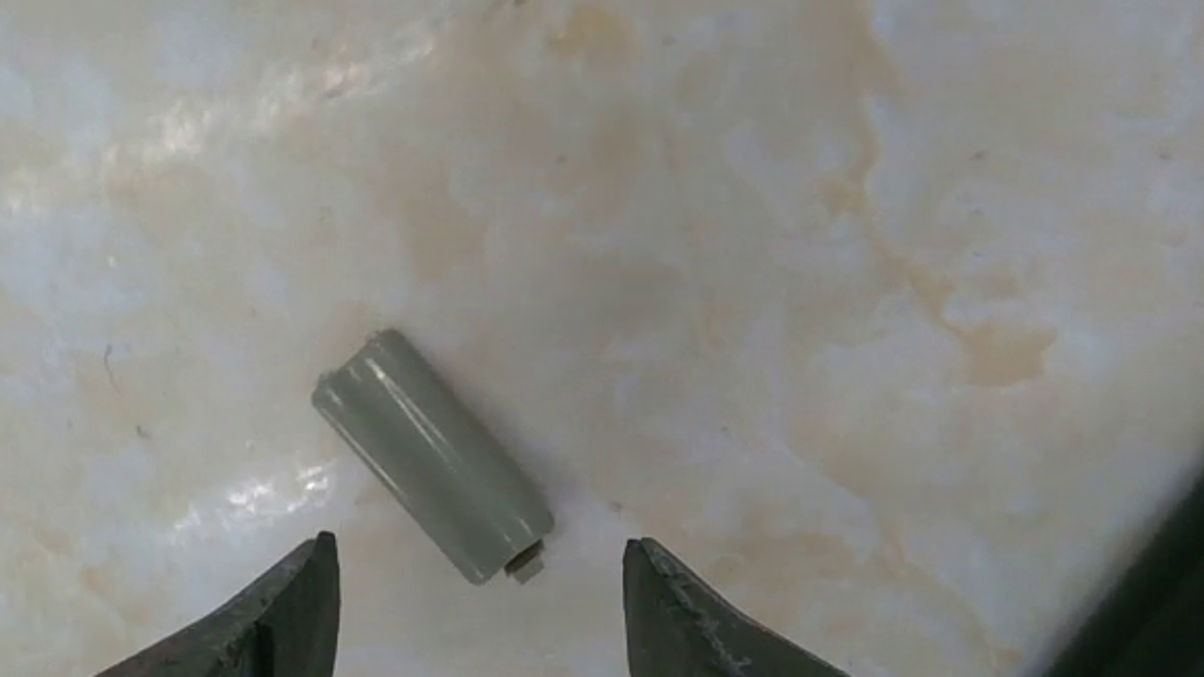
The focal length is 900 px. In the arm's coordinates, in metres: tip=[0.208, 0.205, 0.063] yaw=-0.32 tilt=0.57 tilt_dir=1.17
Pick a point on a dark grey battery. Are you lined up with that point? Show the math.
Dark grey battery: pixel (390, 407)
Where the gripper would land: (472, 471)
Offset right in the picture ~ -0.017 m
Offset up in the picture ~ 0.013 m
Picture right, in the arm's axes = (cos(yaw), sin(yaw)) = (cos(-0.32), sin(-0.32)) = (0.949, -0.315)
Picture up, in the arm's axes = (-sin(yaw), cos(yaw)) = (0.315, 0.949)
Move = offset right * picture right + offset up * picture up = -0.017 * (0.949, -0.315) + 0.013 * (0.315, 0.949) = (-0.012, 0.018) m
Target = tip + move = (0.208, 0.205) + (-0.012, 0.018) = (0.196, 0.223) m
Distance to move = sqrt((-0.012)**2 + 0.018**2) = 0.022 m
Lined up (within 0.02 m)? 0.022 >= 0.02, so no
